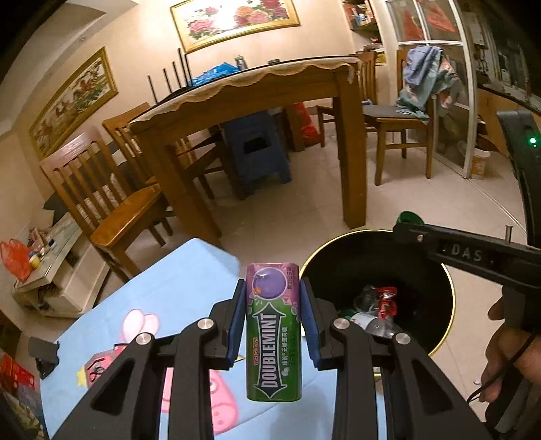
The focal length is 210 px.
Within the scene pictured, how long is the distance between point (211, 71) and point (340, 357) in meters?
1.472

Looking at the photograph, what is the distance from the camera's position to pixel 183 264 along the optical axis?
347 mm

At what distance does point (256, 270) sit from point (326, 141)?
220.5cm

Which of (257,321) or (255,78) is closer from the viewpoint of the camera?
(257,321)

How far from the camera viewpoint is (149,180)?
110.3 centimetres

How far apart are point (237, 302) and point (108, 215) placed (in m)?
1.184

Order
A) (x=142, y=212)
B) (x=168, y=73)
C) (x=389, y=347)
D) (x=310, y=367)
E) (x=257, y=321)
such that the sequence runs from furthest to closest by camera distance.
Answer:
(x=168, y=73) → (x=142, y=212) → (x=310, y=367) → (x=257, y=321) → (x=389, y=347)

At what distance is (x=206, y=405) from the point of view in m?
0.043

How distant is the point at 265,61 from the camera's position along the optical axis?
5.111 feet

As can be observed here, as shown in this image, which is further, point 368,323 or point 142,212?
point 142,212

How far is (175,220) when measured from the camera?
1468 mm

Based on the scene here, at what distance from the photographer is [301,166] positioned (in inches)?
64.88

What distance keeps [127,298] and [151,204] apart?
55.9cm

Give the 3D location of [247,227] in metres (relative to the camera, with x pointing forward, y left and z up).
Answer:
(1.195, 0.139, 0.037)

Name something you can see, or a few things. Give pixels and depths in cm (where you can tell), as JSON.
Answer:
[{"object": "wooden dining table", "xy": [256, 98], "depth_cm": 56.5}, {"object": "clear plastic bottle", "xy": [370, 320]}, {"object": "blue cartoon-print tablecloth", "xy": [175, 287], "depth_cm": 30.9}, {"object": "Doublemint gum container", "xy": [273, 332], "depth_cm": 9.5}, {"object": "red wrapper", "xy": [386, 301], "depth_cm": 36.3}]

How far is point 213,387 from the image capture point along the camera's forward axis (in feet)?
0.585

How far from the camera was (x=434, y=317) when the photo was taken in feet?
0.762

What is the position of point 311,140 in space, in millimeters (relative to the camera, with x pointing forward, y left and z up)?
(1927, -402, 942)
